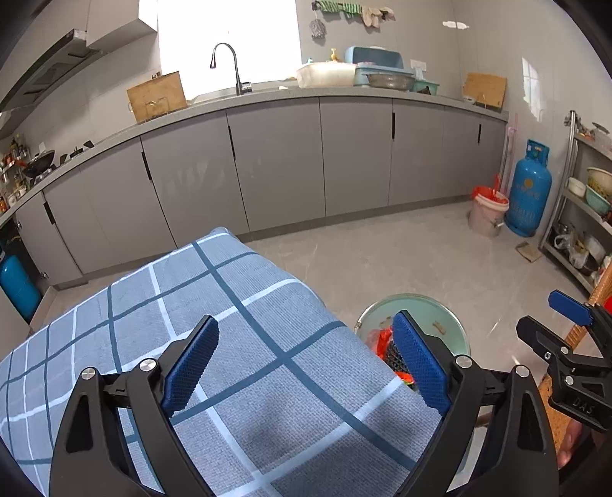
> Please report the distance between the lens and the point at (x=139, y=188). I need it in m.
The depth is 0.934 meters.
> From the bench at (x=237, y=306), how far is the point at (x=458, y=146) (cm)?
Estimated: 165.0 centimeters.
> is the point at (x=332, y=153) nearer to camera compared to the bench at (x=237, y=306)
nope
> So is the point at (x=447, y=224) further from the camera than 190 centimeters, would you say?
nope
